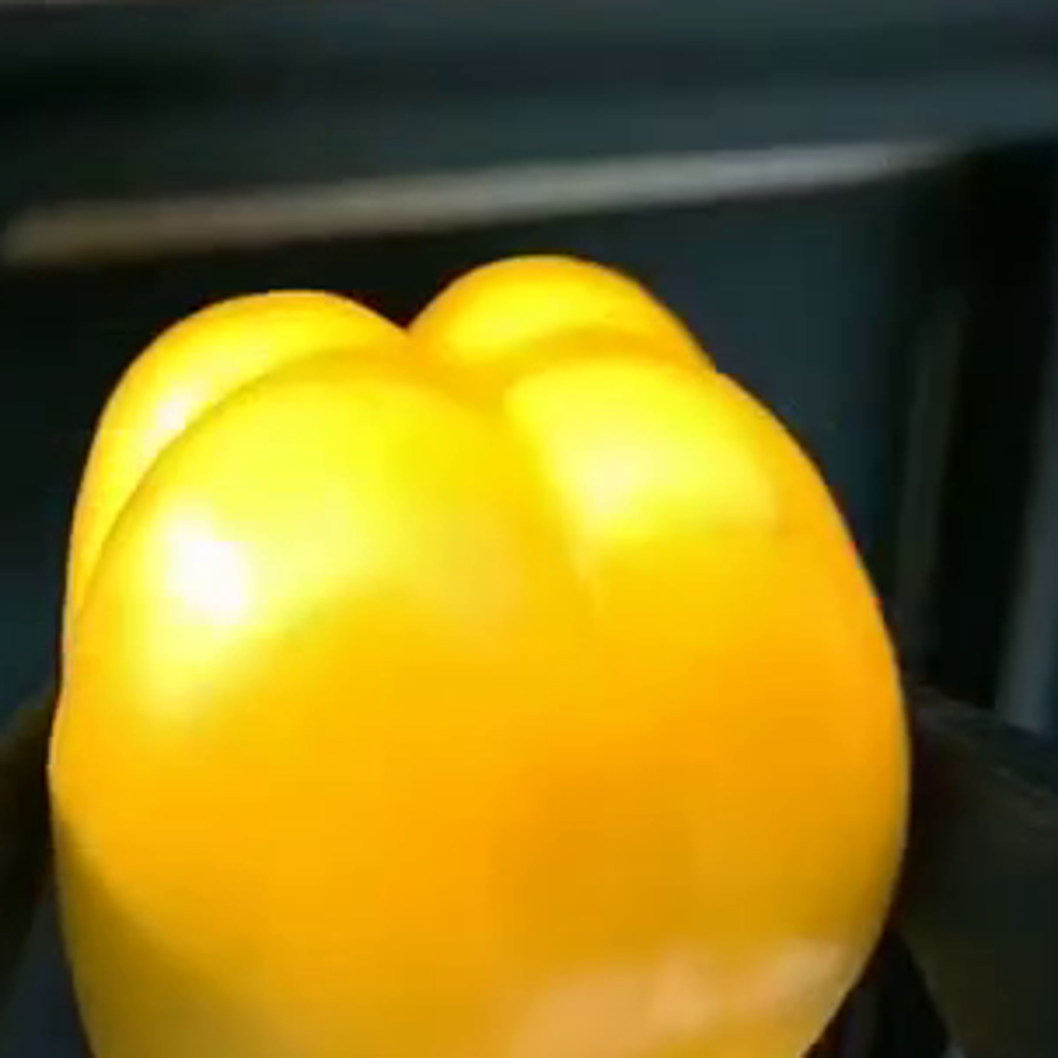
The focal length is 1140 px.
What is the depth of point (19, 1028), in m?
0.179
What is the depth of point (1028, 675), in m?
0.177
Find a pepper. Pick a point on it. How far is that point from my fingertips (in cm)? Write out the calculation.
Where the fingertips would meet: pixel (487, 750), depth ≈ 10.9 cm
Pepper: pixel (480, 731), depth ≈ 8.0 cm
Forward = object depth − fingertip depth = 8.0 − 10.9 = -2.9 cm
Right of the fingertips ≈ -0.3 cm
Down from the fingertips ≈ -0.6 cm
Total distance = √(forward² + right² + down²) = √((-2.9)² + (-0.3)² + (-0.6)²) = 3.0 cm
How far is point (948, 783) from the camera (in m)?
0.091
